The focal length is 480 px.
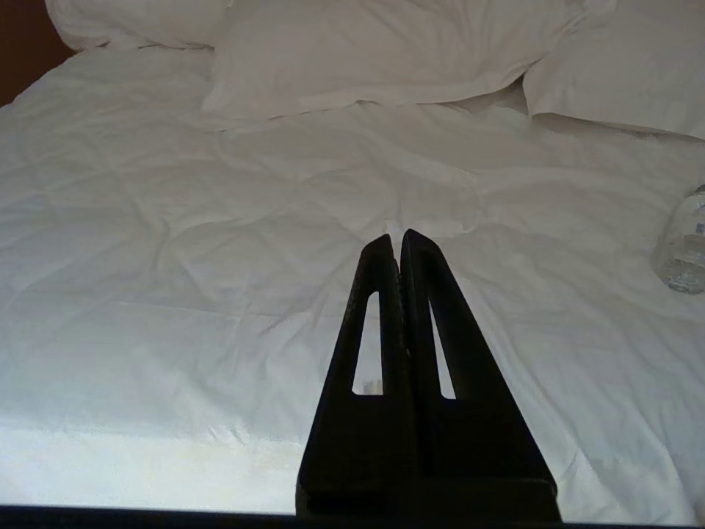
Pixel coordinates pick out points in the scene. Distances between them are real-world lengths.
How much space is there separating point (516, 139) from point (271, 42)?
19.42 inches

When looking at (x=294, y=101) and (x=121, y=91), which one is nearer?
(x=294, y=101)

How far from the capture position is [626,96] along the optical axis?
797 millimetres

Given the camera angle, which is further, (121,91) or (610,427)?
(121,91)

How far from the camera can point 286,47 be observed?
91.0 centimetres

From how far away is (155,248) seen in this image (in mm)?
657

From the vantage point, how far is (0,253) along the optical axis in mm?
659

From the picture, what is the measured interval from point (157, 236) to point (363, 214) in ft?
0.967

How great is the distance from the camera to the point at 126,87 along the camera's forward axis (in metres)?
1.030

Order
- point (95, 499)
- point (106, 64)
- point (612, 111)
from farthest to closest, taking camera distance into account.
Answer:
point (106, 64) > point (612, 111) > point (95, 499)

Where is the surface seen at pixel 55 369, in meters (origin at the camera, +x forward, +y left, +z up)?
(0.532, 0.332, -0.117)

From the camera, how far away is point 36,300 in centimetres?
59.6

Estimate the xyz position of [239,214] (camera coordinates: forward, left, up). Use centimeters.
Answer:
(70.8, 16.6, 7.4)

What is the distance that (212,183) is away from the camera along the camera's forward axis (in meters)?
0.772

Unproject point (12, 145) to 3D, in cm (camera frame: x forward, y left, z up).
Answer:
(86.4, 61.6, 21.5)

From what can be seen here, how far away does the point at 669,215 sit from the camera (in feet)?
2.225

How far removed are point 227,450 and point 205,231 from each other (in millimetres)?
319

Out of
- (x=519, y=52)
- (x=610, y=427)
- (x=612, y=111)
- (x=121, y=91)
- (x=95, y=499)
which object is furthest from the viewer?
(x=121, y=91)

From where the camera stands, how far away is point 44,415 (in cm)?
50.7

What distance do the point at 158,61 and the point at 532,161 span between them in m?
0.879

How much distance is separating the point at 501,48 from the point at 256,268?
0.634 m

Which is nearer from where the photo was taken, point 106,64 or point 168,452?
point 168,452

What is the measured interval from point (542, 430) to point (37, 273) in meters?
0.645
